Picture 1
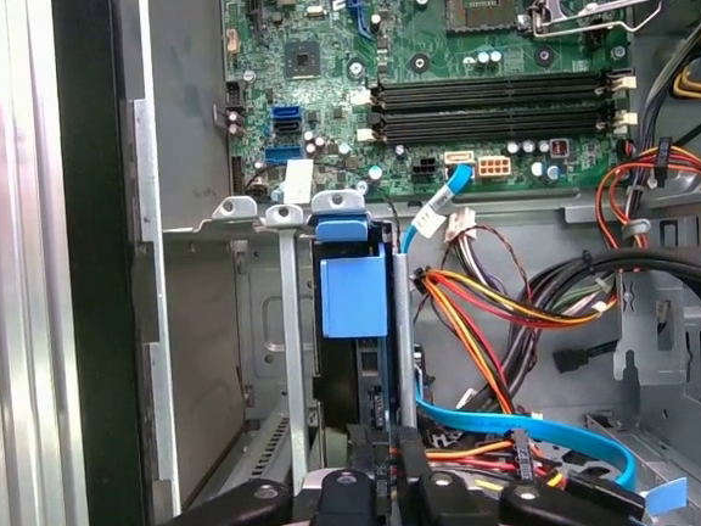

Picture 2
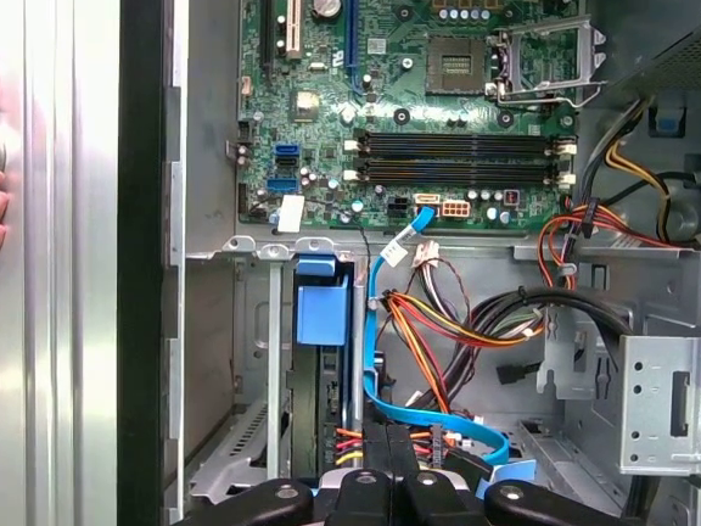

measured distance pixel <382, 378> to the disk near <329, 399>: 0.13 meters
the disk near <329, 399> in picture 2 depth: 0.22 meters
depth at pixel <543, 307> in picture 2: 0.32 meters
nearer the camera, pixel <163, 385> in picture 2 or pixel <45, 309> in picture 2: Pixel <163, 385> in picture 2
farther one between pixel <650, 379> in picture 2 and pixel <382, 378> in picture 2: Pixel <382, 378> in picture 2
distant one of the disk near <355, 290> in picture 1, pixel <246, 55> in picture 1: Pixel <246, 55> in picture 1
